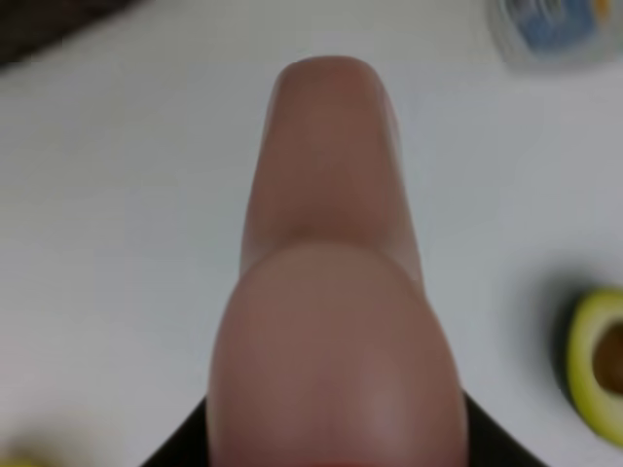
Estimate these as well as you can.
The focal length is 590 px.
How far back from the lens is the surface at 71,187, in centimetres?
33.1 centimetres.

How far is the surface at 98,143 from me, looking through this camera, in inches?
12.9 inches.

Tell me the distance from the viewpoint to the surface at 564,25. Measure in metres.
0.322 metres.

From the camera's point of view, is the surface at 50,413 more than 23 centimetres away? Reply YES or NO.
YES.

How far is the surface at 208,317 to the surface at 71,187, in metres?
0.106 metres.

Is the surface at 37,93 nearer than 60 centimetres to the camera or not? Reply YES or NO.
YES.

